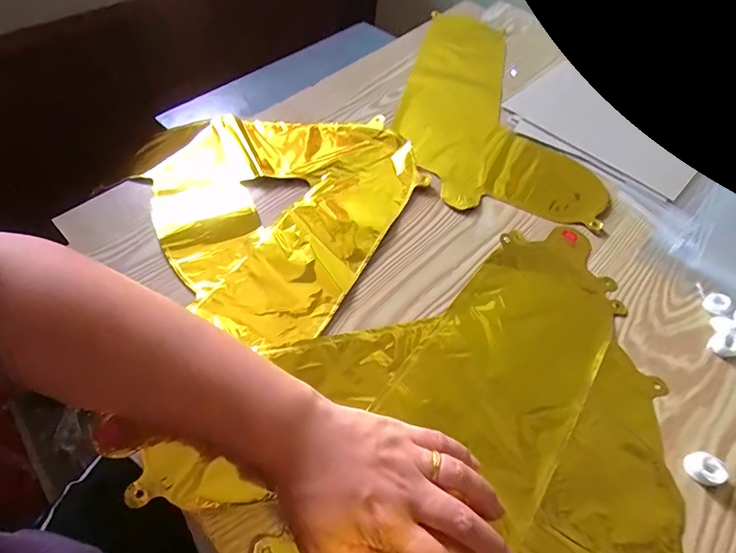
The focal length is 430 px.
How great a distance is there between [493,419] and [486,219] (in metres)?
0.208

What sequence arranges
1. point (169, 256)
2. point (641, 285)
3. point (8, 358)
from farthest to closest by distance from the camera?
point (641, 285) → point (169, 256) → point (8, 358)

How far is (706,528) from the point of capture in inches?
12.21

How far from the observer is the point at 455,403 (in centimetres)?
33.7

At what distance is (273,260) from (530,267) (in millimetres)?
243

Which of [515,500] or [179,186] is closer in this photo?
[515,500]

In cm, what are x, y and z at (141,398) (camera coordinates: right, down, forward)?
(-14.1, 7.5, 25.9)

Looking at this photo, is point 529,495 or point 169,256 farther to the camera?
point 169,256

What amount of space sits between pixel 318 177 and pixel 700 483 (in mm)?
405

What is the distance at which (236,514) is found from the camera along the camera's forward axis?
278 mm

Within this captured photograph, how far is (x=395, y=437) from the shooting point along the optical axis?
0.941ft

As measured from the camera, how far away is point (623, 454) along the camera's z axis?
330 mm

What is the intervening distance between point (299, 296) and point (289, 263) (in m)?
0.035

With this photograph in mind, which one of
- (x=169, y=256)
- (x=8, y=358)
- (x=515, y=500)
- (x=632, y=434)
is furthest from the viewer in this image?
(x=169, y=256)

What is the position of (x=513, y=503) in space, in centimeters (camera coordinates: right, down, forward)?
(9.7, 15.1, 30.3)

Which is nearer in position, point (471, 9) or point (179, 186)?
point (179, 186)

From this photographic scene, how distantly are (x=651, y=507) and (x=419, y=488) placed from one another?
169 mm

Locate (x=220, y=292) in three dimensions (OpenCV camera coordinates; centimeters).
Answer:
(-13.0, 1.3, 36.6)

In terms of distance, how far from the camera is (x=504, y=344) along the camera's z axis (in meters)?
0.370

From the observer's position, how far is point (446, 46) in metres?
0.661

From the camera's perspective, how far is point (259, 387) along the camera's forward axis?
0.260 m

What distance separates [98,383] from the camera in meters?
0.254
